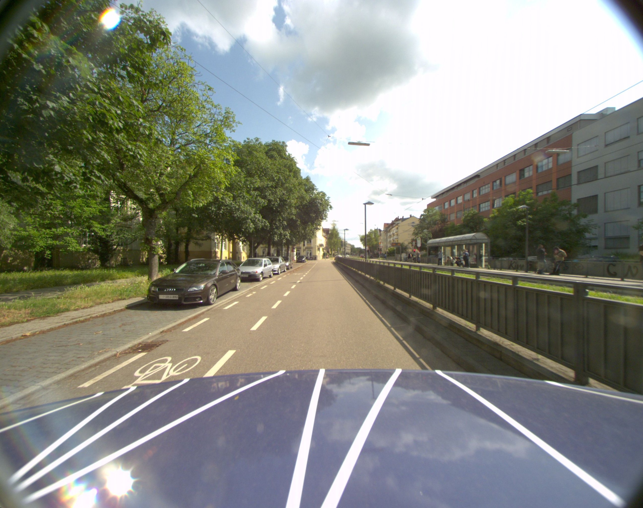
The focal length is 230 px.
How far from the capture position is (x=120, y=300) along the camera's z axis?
766 cm

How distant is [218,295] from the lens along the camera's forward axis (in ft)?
26.1

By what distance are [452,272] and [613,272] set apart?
9.49m

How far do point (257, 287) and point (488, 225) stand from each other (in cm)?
4099

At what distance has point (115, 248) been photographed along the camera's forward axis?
93.7 ft

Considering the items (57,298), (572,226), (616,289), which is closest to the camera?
(57,298)

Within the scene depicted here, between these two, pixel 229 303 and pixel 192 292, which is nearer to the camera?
pixel 192 292

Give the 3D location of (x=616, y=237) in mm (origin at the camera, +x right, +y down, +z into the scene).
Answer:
(39508, -2579, 30384)

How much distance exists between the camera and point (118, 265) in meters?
28.8

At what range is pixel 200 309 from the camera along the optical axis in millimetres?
7264

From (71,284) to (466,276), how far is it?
22.7 metres

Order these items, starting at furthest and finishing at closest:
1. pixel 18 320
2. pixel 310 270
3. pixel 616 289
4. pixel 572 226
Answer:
1. pixel 572 226
2. pixel 310 270
3. pixel 616 289
4. pixel 18 320

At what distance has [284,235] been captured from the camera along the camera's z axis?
23077 mm

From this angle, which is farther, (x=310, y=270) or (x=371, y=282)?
(x=310, y=270)

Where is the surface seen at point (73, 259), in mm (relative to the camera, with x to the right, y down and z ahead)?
(-26017, 308, 23553)

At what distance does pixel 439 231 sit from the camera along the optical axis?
49488 millimetres

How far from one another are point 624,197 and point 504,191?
2051cm

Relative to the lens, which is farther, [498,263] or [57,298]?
[498,263]

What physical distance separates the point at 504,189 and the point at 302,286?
57.4m

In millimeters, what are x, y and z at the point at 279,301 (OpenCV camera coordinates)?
(-1617, 1677, 8465)

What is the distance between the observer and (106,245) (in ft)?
78.8

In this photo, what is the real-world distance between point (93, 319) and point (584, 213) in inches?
2132

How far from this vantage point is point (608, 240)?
103 ft
